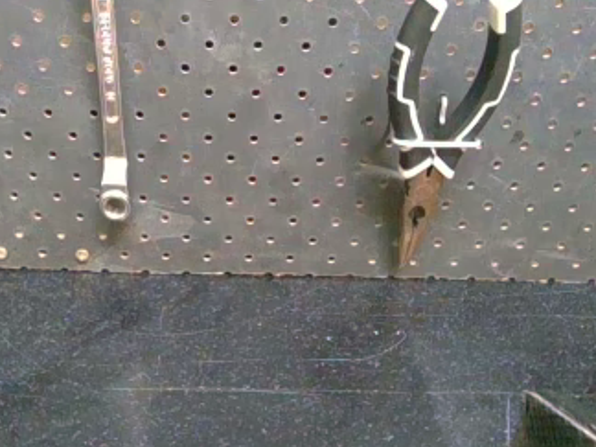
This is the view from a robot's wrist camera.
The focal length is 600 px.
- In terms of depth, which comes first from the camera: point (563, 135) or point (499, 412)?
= point (499, 412)
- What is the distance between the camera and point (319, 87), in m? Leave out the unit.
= 0.331
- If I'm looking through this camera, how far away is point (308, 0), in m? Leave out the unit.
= 0.309
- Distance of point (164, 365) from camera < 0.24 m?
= No
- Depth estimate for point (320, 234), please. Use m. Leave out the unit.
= 0.374
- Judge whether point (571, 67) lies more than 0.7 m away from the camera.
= No
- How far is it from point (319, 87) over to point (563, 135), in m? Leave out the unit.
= 0.144
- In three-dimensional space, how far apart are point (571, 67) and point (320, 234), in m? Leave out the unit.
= 0.164
